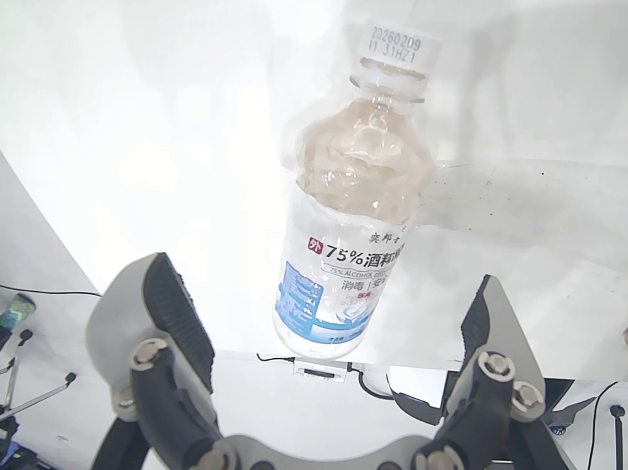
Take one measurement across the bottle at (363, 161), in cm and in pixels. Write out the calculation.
Physical size ≈ 17.2 cm
Edges: (299, 356), (407, 30)
Size in the image = √((407 − 299)² + (356 − 30)²) = 343 px
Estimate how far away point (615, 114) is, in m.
0.137
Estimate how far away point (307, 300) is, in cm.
16.0
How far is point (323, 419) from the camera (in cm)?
182.9
